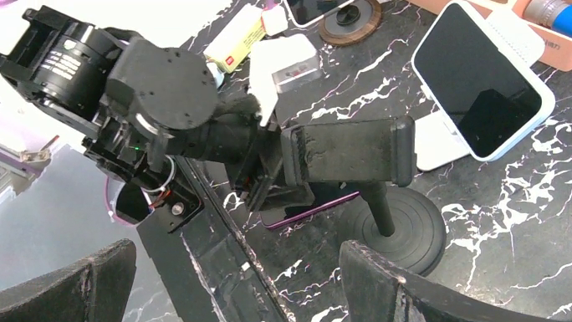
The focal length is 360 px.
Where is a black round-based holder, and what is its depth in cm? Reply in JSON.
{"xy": [390, 219], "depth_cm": 35.0}
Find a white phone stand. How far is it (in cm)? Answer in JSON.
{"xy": [440, 144], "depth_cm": 40.6}
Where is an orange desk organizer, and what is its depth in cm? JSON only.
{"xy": [568, 50], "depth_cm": 36.6}
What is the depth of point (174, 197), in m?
0.550
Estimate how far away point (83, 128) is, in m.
0.301
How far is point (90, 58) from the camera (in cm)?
27.8
